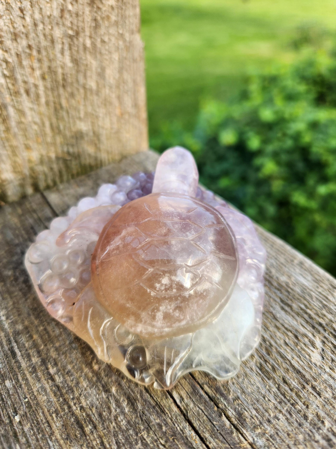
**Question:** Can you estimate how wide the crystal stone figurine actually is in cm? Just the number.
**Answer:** 8

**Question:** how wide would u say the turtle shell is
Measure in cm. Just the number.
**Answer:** 5

